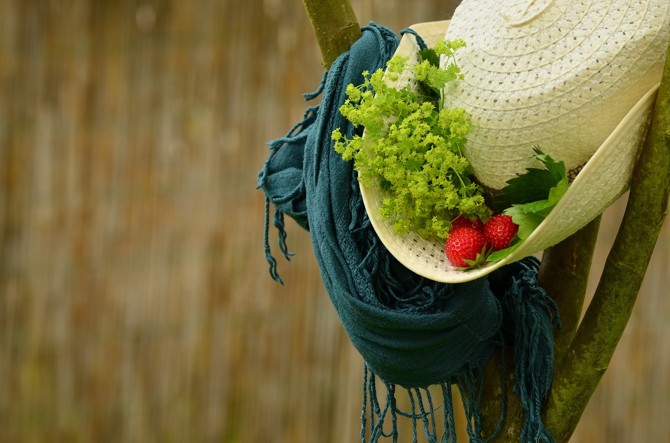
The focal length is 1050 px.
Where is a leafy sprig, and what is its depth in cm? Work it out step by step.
Position in the image: (413, 145)
Edges: (393, 57), (435, 237)
Apparent size = √((435 − 393)² + (237 − 57)²) = 185 px
True size ≈ 15.2 cm
Distance from the camera = focal length × true size ÷ apparent size = 1050 × 15.2 ÷ 185 = 86.3 cm
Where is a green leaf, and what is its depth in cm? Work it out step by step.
Position in the image: (533, 183)
Edges: (494, 205), (564, 165)
Apparent size = √((564 − 494)² + (205 − 165)²) = 81 px
True size ≈ 6.3 cm
Distance from the camera = focal length × true size ÷ apparent size = 1050 × 6.3 ÷ 81 = 81.7 cm
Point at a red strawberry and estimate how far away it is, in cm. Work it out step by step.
Position in the image: (466, 247)
Edges: (444, 250), (486, 243)
Apparent size = √((486 − 444)² + (250 − 243)²) = 43 px
True size ≈ 3.4 cm
Distance from the camera = focal length × true size ÷ apparent size = 1050 × 3.4 ÷ 43 = 83.0 cm
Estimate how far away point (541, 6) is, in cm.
80.2
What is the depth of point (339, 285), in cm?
90.9
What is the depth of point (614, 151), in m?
0.783
